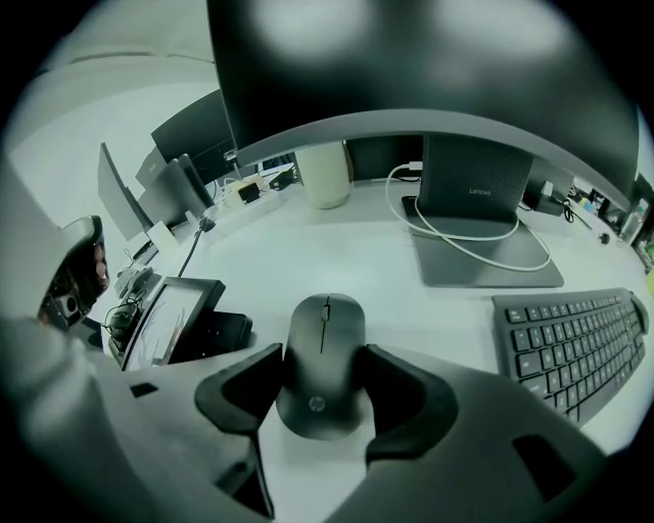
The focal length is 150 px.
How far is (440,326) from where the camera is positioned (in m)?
0.11

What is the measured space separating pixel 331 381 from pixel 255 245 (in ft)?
0.79

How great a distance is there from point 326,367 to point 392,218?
222 millimetres

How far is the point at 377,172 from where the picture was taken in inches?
12.71

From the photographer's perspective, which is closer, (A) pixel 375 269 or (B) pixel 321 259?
(A) pixel 375 269

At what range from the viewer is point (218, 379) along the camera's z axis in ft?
0.14

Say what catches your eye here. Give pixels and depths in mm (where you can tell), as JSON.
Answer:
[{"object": "mouse", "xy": [325, 351], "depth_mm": 83}, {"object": "white cable", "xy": [449, 238]}]

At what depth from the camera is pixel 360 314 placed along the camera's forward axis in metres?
0.10

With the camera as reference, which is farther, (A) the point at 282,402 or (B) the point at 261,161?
(B) the point at 261,161

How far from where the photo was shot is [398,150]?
26.9 centimetres

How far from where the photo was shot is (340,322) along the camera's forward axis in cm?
9.3

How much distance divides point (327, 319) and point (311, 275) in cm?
9.1

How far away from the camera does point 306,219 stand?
0.28 m

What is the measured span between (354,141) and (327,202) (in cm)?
16.4

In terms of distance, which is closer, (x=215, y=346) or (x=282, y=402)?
(x=282, y=402)

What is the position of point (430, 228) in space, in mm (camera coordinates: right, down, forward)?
(132, -48, 171)

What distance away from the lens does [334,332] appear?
0.09 meters

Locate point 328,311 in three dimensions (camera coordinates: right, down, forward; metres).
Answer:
(0.001, 0.029, 0.096)
